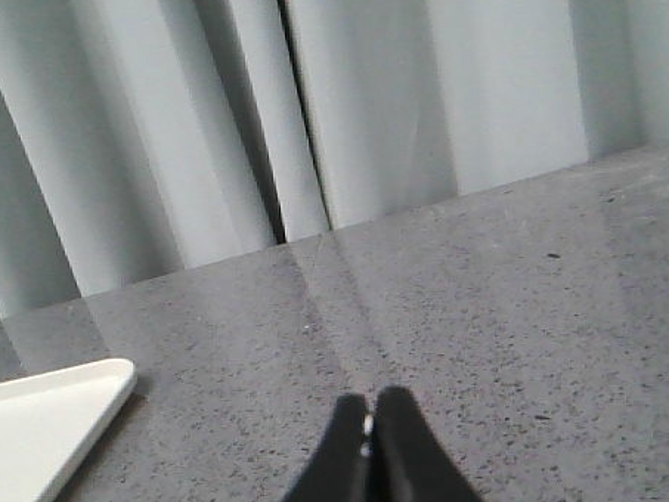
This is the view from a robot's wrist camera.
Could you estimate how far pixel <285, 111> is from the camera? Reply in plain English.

Pixel <285, 111> sits 620 mm from the camera.

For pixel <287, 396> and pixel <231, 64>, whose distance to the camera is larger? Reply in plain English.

Comparing pixel <287, 396> with pixel <231, 64>, the object at greater depth is pixel <231, 64>.

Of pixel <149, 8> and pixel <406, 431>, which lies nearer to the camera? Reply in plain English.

Looking at pixel <149, 8> and pixel <406, 431>, what sits nearer the lens is pixel <406, 431>.

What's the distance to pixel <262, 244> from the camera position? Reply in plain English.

Pixel <262, 244> sits 666 mm from the camera.

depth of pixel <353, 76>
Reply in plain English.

In this image, the depth of pixel <353, 76> is roughly 614 mm.

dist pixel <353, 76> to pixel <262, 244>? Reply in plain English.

The actual distance between pixel <353, 76> and pixel <262, 244> is close to 172 mm.

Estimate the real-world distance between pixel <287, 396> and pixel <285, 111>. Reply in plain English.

Pixel <287, 396> and pixel <285, 111> are 307 mm apart.

